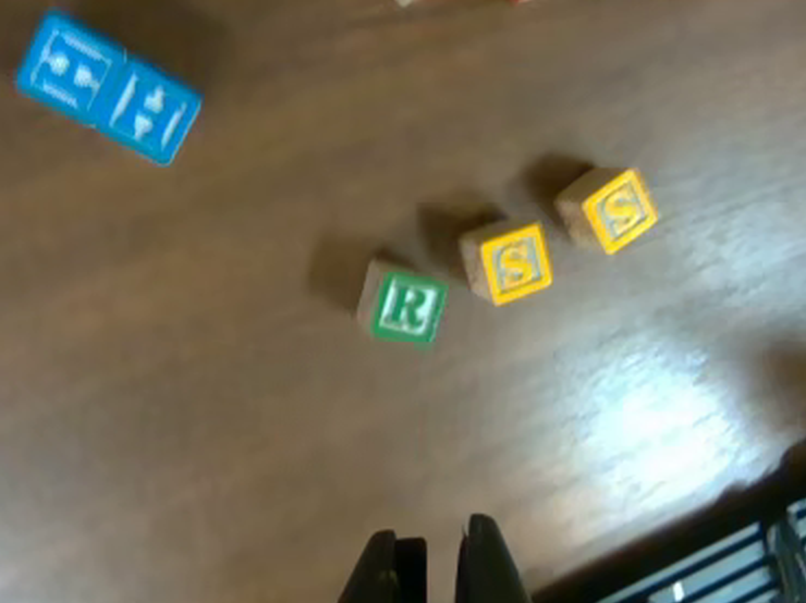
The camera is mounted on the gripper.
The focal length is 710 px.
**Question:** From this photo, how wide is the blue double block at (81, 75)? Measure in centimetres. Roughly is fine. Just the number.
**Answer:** 3

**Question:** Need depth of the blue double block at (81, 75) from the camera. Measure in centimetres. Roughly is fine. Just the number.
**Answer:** 26

